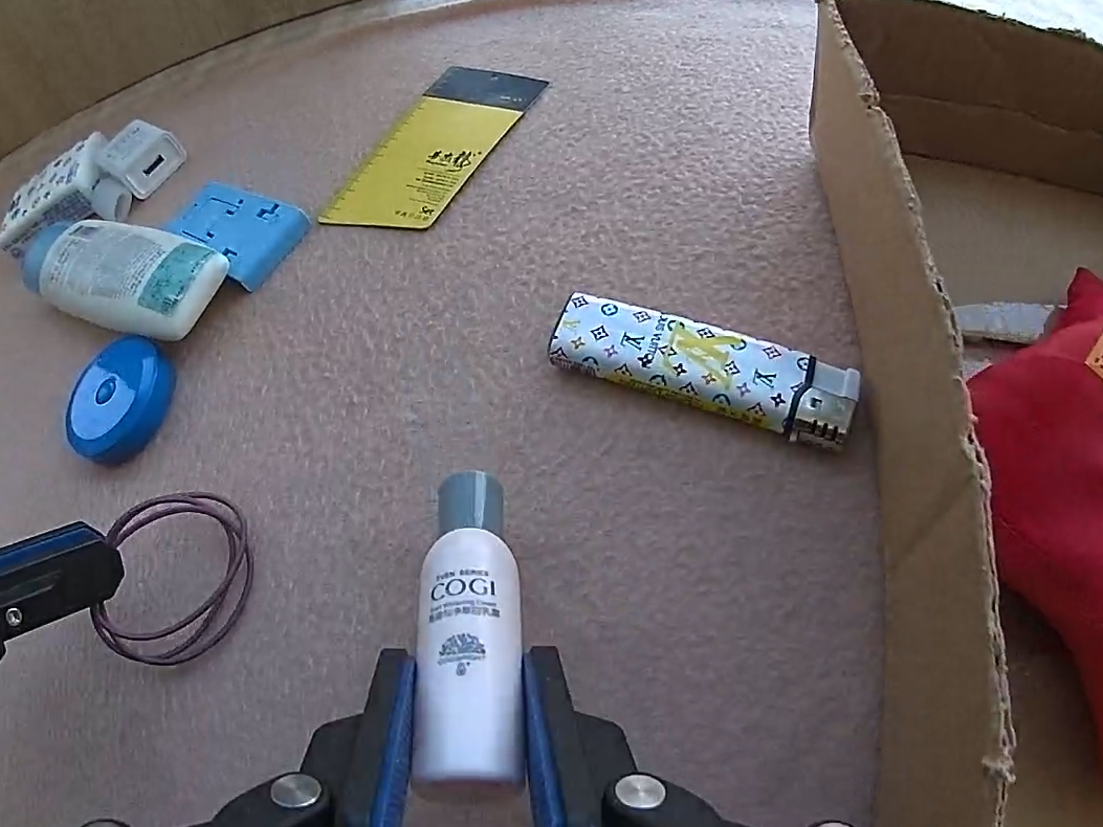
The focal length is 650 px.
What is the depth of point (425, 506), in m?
0.171
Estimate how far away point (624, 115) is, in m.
0.202
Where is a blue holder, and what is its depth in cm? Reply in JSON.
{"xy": [256, 230], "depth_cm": 22.3}
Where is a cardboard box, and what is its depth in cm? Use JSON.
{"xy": [977, 183], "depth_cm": 14.8}
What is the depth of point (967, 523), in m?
0.078
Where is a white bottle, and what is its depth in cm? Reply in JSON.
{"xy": [465, 755], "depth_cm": 10.0}
